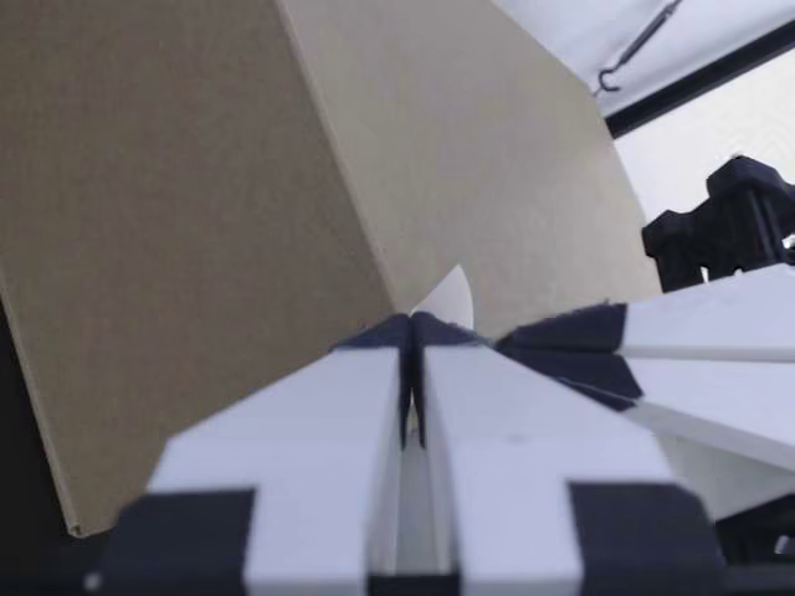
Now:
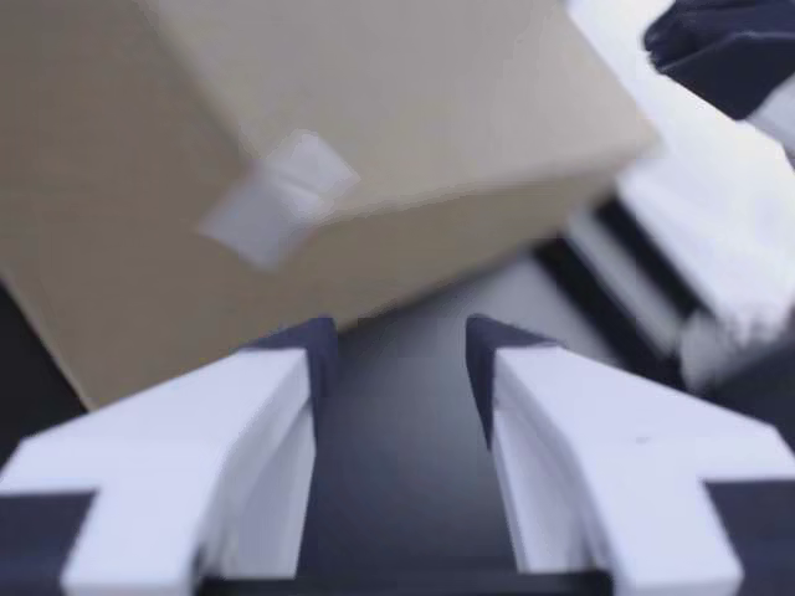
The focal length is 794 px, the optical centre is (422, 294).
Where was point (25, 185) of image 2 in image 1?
[79, 224]
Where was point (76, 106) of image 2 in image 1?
[183, 160]
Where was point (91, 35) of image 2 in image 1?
[233, 90]
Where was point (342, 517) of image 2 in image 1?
out of view
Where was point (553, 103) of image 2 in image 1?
[621, 272]
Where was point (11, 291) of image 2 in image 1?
[12, 334]
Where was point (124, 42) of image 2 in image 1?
[274, 113]
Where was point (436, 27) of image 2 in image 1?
[542, 167]
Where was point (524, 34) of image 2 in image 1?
[600, 189]
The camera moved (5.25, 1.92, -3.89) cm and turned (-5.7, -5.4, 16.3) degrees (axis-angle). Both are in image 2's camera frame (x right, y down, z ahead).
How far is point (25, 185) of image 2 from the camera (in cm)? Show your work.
Same point in image 1: (79, 224)
Lens distortion: small
Without the rotation = (79, 224) rotated by (5.7, 5.4, -16.3) degrees = (145, 235)
Shift in x = 145 − 25 = 120 px
Pixels from centre = 145 − 422 = -277 px
Depth = (focal length × move right − pixels from centre × move ahead) ÷ shift = (794 × 5.25 − (-277) × (-3.89)) ÷ 120 = (4168.5 − 1077.53) ÷ 120 = 3090.97 ÷ 120 = 25.8 cm
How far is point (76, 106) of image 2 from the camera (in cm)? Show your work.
Same point in image 1: (183, 160)
Lens distortion: small
Without the rotation = (183, 160) rotated by (5.7, 5.4, -16.3) degrees = (220, 145)
Shift in x = 220 − 76 = 144 px
Pixels from centre = 220 − 422 = -202 px
Depth = (focal length × move right − pixels from centre × move ahead) ÷ shift = (794 × 5.25 − (-202) × (-3.89)) ÷ 144 = (4168.5 − 785.78) ÷ 144 = 3382.72 ÷ 144 = 23.5 cm
